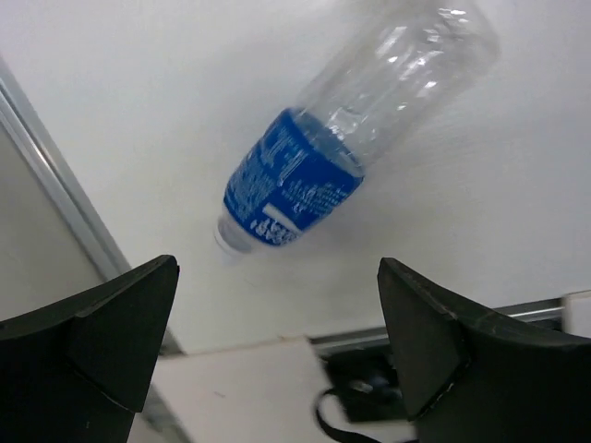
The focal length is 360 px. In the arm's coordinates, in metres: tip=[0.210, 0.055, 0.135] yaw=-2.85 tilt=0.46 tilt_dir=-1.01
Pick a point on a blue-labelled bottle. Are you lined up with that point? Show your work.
Blue-labelled bottle: pixel (413, 59)
Going straight down, the gripper lands at: (295, 205)
Error right in the picture: about 0.064 m
Error up in the picture: about 0.076 m
Picture right, in the arm's axes = (cos(yaw), sin(yaw)) = (cos(-2.85), sin(-2.85)) = (-0.958, -0.287)
Picture up, in the arm's axes = (-sin(yaw), cos(yaw)) = (0.287, -0.958)
Move = error right * picture right + error up * picture up = 0.064 * (-0.958, -0.287) + 0.076 * (0.287, -0.958) = (-0.040, -0.091) m
New position = tip + move = (0.210, 0.055) + (-0.040, -0.091) = (0.170, -0.036) m
Length of the move = sqrt((-0.040)^2 + (-0.091)^2) = 0.099 m
Lined up (within 0.02 m)? 0.099 >= 0.02, so no
